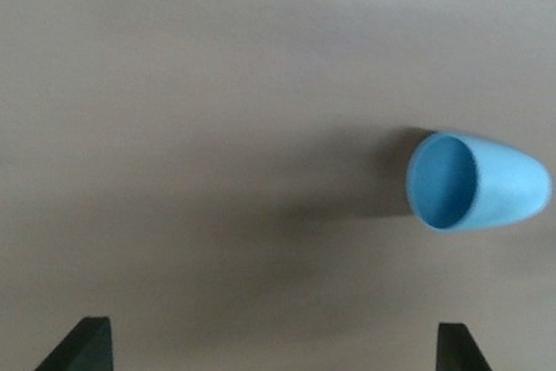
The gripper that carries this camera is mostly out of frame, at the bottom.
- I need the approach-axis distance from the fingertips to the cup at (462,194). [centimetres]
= 29.6
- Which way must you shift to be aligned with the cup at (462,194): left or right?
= right
